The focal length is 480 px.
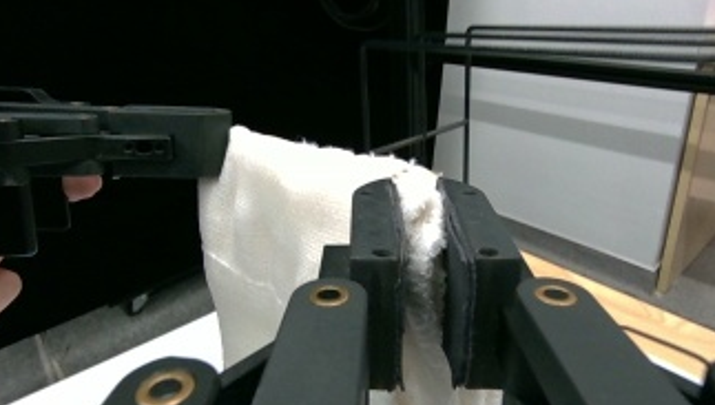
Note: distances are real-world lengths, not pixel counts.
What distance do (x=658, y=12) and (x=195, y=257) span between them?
58.62 inches

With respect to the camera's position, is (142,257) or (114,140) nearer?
(114,140)

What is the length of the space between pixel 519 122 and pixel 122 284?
133.8 centimetres

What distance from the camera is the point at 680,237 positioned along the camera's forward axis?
4.355 ft

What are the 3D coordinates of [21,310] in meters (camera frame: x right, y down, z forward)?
(-0.903, 0.291, 1.323)

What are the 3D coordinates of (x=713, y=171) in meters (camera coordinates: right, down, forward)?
(0.925, -0.081, 1.208)

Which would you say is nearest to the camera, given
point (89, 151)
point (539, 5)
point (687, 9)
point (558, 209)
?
point (89, 151)

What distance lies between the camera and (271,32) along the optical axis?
53.62 inches

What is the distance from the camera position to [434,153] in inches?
70.59

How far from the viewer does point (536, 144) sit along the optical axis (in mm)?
1537

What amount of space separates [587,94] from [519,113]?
9.41 inches

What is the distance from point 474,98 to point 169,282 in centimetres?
119.0

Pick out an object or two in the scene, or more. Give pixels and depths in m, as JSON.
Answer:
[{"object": "cloth", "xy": [282, 244], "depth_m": 0.160}]

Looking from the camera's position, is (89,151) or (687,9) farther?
(687,9)

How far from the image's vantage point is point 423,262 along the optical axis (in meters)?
0.093

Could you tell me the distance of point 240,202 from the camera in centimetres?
17.4

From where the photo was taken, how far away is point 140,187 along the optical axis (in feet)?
4.575

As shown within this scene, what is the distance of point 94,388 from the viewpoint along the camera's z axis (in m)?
0.407
